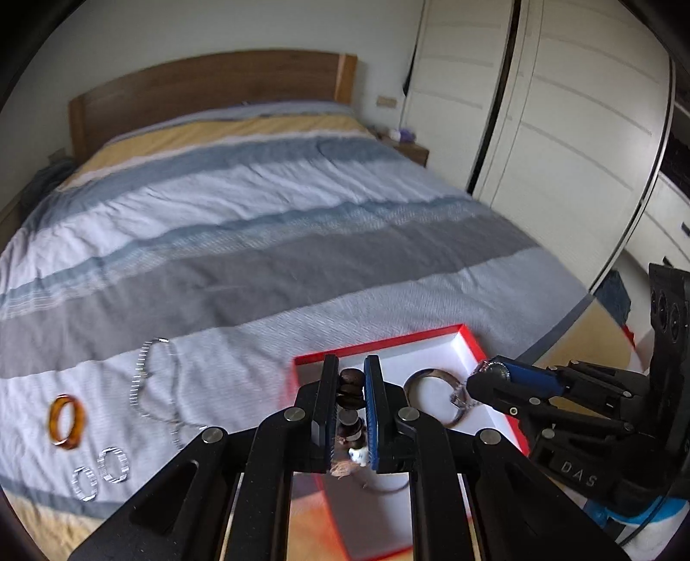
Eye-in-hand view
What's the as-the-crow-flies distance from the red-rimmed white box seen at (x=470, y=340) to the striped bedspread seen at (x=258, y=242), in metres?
0.354 m
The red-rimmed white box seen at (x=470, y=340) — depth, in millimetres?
It's 291 mm away.
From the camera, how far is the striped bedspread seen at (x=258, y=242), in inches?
Depth: 16.6 in.
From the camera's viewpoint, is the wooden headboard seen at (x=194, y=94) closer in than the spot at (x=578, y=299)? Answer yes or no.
No
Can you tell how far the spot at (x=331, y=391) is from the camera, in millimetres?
Roughly 94 mm.
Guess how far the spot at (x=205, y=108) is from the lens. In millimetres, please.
Maybe 1075 mm.
